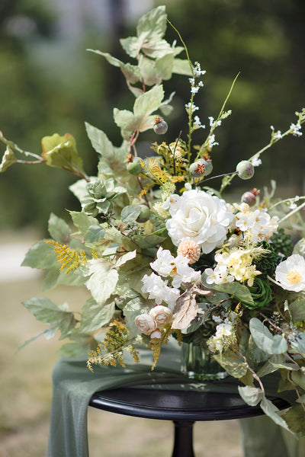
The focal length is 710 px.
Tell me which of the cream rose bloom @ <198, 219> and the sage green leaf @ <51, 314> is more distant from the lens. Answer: The sage green leaf.
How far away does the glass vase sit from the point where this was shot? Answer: 1.36 meters.
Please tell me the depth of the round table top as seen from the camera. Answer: 1.25 meters.
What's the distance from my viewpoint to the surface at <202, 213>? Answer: 1.18 meters.
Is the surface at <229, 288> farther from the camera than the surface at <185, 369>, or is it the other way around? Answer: The surface at <185, 369>.
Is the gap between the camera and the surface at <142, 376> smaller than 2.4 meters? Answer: Yes.
